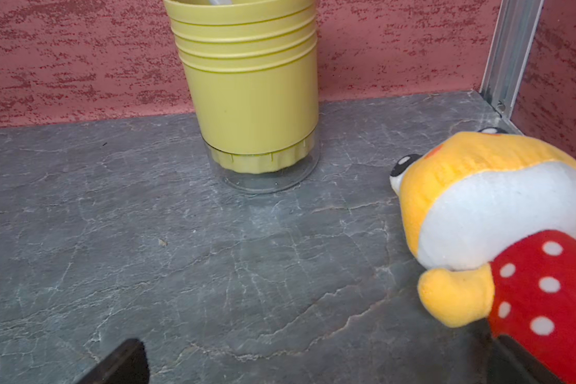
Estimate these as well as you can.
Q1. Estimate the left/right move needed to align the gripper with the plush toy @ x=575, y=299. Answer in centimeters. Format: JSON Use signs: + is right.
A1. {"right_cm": 11.8}

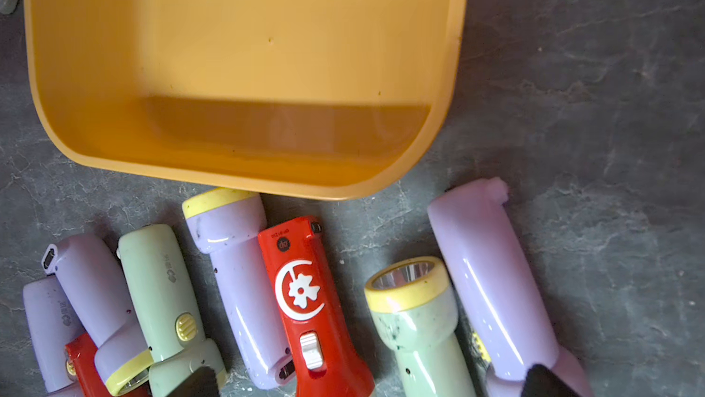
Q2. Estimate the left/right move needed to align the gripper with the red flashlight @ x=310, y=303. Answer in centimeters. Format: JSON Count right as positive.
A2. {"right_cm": -3.3}

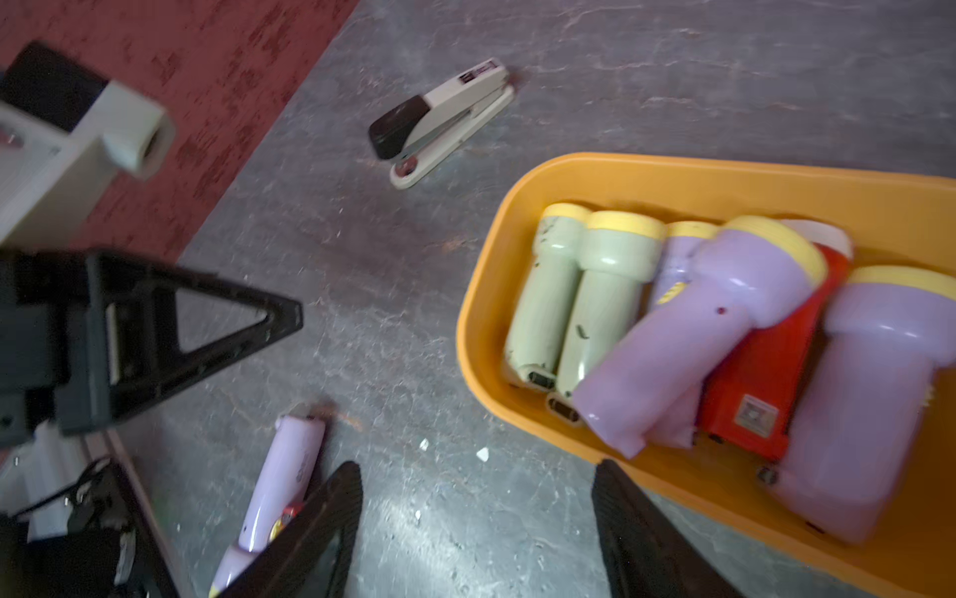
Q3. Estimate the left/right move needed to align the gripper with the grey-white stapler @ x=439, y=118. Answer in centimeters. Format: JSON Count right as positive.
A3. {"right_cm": -3.4}

